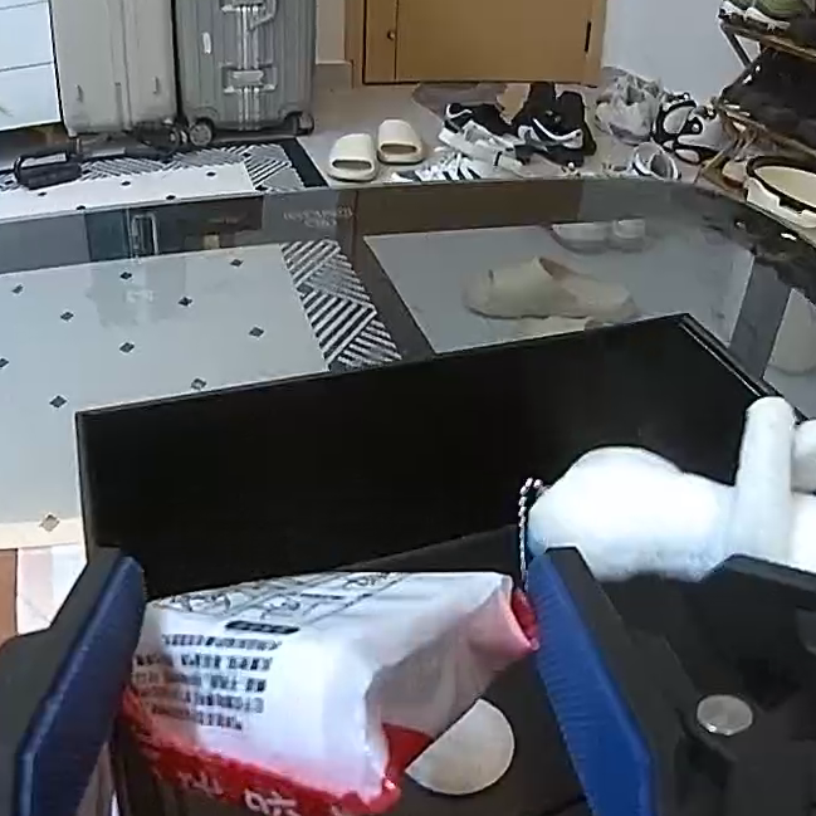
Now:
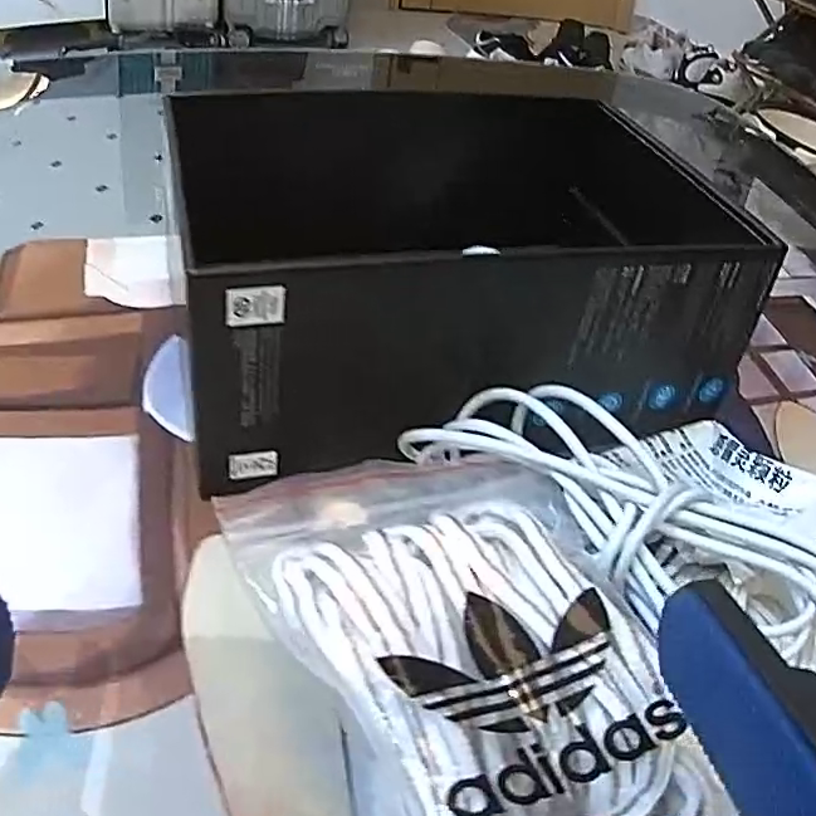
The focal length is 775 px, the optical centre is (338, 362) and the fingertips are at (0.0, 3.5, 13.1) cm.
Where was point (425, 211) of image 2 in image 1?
[425, 492]
